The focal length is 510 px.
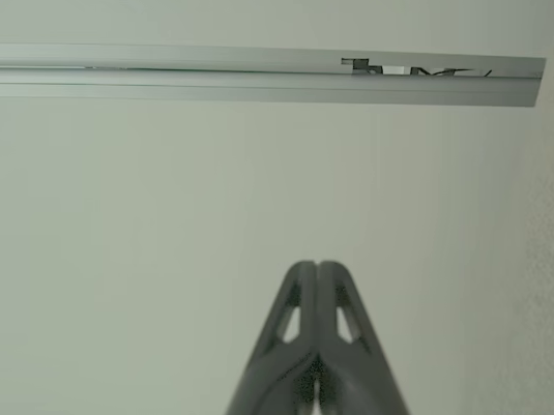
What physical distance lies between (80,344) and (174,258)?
0.979 feet

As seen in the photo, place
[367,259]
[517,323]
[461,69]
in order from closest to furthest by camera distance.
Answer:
1. [517,323]
2. [461,69]
3. [367,259]

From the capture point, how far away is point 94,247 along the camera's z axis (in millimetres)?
836

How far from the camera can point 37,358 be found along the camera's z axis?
993 mm

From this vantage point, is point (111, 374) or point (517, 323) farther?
point (111, 374)

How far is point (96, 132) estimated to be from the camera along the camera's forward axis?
28.77 inches

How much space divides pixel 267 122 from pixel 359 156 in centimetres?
13.4

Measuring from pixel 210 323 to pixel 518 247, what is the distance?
63.3 cm

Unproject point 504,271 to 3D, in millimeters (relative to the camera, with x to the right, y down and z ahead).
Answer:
(186, 52, 395)

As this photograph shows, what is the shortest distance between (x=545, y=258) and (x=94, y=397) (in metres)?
0.98

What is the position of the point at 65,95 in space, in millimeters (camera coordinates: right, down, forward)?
(-280, -148, 711)

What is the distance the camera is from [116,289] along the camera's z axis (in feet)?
2.88

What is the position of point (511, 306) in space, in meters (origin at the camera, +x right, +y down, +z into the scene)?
(0.181, 0.076, 0.371)

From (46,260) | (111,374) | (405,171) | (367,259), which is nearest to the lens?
(405,171)

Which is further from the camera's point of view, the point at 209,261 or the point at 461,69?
the point at 209,261

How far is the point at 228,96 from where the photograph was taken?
67.7 cm

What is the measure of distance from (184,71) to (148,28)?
0.06m

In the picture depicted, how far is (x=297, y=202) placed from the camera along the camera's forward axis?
2.446 feet

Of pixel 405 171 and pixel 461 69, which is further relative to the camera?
pixel 405 171

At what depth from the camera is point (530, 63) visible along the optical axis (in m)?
0.61

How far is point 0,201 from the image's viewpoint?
2.670 ft

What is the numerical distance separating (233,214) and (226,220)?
0.055ft

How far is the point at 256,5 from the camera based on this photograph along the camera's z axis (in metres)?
0.62
